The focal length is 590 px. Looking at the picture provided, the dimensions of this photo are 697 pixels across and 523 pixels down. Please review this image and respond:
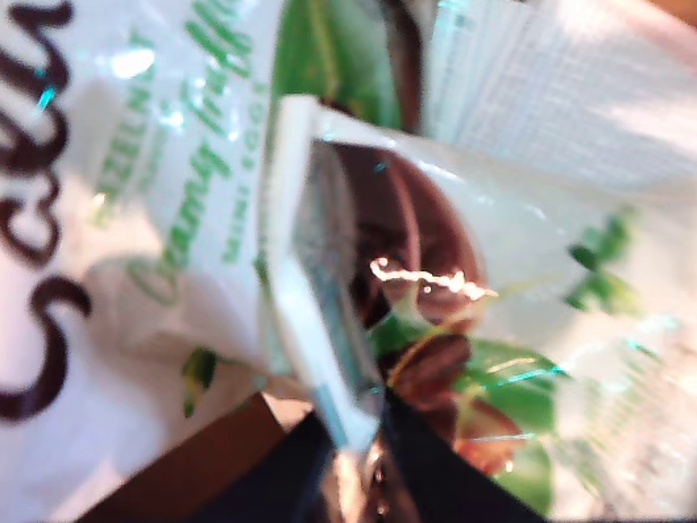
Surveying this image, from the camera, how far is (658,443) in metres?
0.17

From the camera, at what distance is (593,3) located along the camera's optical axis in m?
0.16

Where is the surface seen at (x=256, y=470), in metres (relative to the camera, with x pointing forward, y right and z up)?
(0.093, -0.015, -0.033)

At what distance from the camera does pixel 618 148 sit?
6.49 inches

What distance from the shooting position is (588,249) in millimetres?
151

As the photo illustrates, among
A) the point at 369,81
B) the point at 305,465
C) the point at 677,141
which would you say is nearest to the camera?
the point at 305,465

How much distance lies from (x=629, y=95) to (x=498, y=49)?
0.127ft

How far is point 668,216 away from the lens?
161mm

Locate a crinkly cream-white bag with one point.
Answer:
(436, 336)

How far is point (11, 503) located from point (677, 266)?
18.5 cm

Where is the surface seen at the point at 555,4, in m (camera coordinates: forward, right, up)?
(0.157, 0.053, 0.066)

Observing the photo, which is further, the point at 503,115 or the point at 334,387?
the point at 503,115

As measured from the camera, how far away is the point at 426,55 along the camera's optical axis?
15.3 centimetres

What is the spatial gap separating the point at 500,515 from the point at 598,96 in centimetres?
12.3

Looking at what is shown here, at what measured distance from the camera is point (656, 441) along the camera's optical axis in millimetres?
172

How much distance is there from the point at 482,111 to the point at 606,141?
36 millimetres

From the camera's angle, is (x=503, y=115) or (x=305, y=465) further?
(x=503, y=115)

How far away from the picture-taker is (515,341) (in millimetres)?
145
